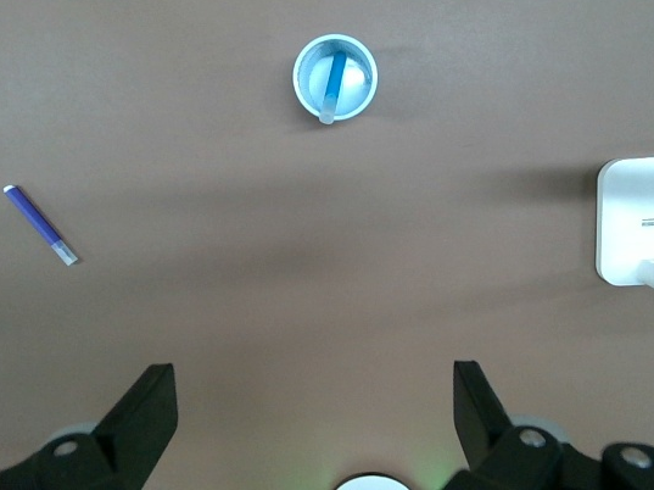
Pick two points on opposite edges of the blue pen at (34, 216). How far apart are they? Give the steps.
Real size ≈ 13.2 cm
Edges: (7, 185), (73, 261)
Size in the image = sqrt((73 - 7)^2 + (261 - 185)^2) = 101 px
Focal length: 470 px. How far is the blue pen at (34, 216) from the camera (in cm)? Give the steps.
Depth = focal length * real size / size in the image = 470 * 13.2 / 101 = 61.4 cm
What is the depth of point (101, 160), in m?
0.625
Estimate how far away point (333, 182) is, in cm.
62.2
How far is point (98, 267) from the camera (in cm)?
65.6
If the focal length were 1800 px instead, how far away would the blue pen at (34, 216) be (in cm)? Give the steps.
Depth = focal length * real size / size in the image = 1800 * 13.2 / 101 = 235.2 cm
